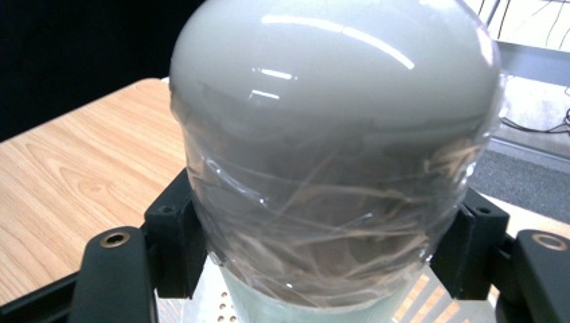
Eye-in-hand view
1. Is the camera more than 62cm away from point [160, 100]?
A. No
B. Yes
A
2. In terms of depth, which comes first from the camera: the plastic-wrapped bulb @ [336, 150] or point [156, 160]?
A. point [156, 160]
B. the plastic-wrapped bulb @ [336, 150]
B
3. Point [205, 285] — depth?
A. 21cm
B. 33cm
A
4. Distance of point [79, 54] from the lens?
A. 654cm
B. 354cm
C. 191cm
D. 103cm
D
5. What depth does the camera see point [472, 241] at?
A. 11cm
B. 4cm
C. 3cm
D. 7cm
D
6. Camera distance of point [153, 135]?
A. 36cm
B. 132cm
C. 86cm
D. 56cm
A
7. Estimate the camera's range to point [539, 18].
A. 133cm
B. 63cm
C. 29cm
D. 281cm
A
